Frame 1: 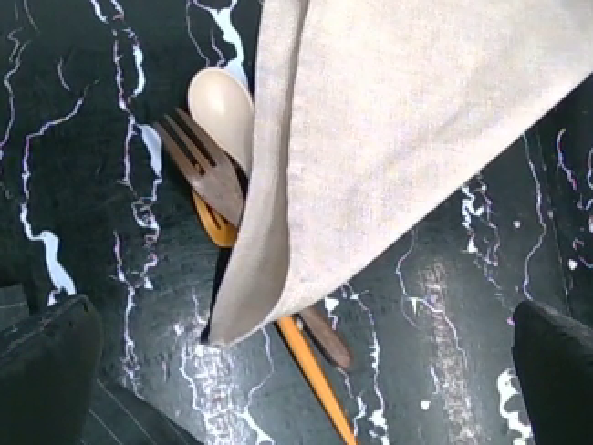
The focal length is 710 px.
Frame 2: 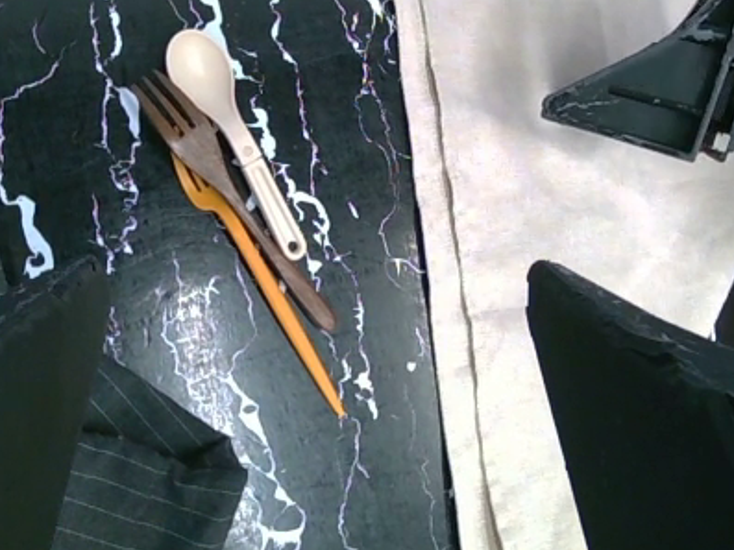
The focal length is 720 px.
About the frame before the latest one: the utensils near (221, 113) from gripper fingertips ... 24.0 centimeters
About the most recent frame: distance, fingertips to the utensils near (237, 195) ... 23.1 centimeters
